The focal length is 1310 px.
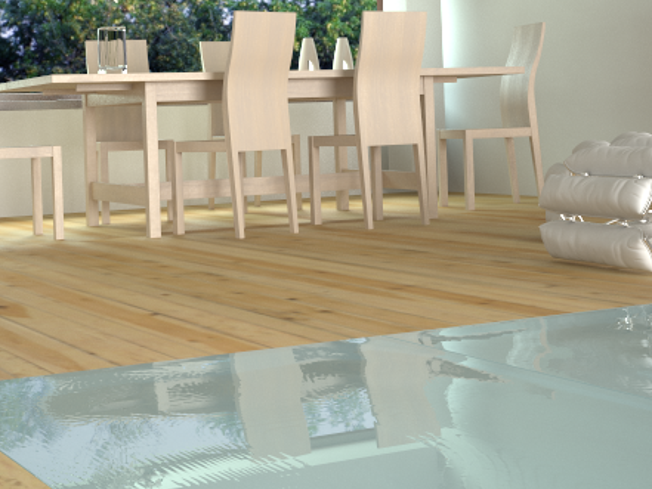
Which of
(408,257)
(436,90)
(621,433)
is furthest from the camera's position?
(436,90)

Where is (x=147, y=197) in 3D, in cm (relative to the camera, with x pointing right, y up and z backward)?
(-82, 22, -601)

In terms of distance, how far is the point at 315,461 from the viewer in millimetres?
2025

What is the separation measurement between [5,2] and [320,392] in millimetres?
6144

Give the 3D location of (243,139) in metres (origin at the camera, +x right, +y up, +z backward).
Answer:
(-0.37, 0.47, -5.89)

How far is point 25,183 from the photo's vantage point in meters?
7.77

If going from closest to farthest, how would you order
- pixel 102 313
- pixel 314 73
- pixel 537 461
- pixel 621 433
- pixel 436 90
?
1. pixel 537 461
2. pixel 621 433
3. pixel 102 313
4. pixel 314 73
5. pixel 436 90

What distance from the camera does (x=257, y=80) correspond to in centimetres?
594

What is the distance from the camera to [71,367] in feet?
9.29

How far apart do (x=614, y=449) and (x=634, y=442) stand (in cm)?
6

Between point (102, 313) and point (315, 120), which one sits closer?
point (102, 313)

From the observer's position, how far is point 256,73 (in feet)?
19.4

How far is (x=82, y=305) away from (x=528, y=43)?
14.0 ft

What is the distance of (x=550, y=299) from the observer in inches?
147

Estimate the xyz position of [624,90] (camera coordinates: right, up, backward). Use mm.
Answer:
(1682, 877, -7571)

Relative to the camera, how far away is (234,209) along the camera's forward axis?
19.3 feet

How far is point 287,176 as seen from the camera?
19.9 feet

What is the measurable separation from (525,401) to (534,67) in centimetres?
510

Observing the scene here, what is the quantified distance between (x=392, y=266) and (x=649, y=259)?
0.88 metres

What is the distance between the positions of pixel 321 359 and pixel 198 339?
0.42m

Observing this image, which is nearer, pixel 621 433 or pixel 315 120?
pixel 621 433

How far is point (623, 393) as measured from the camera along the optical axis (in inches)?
97.6

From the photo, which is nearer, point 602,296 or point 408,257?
point 602,296
